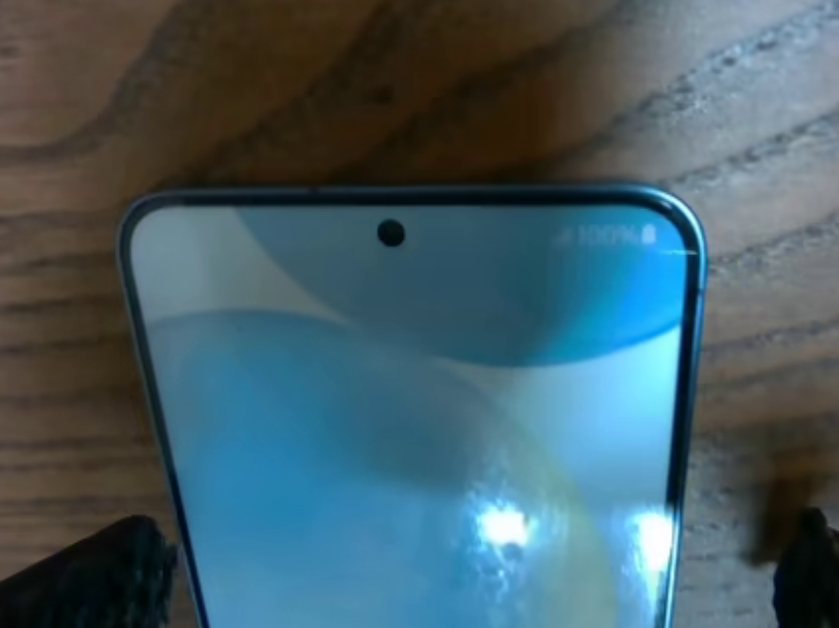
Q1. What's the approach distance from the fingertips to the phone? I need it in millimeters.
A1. 5 millimeters.

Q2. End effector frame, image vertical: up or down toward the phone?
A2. Up.

